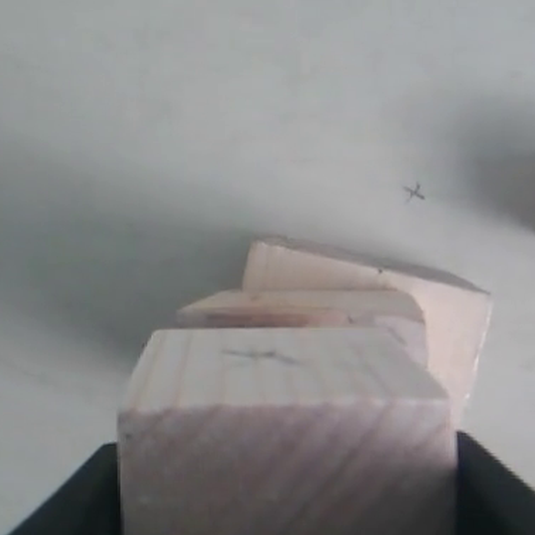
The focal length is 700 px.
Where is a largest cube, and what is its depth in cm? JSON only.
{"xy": [289, 455], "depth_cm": 10.0}
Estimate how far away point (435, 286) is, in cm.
22.2
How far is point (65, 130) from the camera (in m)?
0.312
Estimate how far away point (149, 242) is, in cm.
31.3
